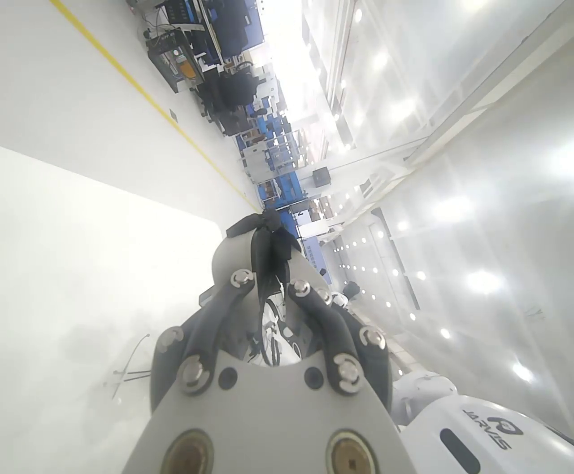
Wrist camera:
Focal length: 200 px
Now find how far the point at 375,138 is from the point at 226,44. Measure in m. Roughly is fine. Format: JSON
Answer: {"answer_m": 4.19}
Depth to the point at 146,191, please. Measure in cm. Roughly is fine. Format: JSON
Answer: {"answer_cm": 151}
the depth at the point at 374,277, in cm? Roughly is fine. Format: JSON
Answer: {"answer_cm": 689}
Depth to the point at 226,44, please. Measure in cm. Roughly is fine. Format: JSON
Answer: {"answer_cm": 268}
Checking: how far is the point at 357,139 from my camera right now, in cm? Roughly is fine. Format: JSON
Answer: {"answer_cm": 583}
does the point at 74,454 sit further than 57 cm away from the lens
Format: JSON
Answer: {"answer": false}
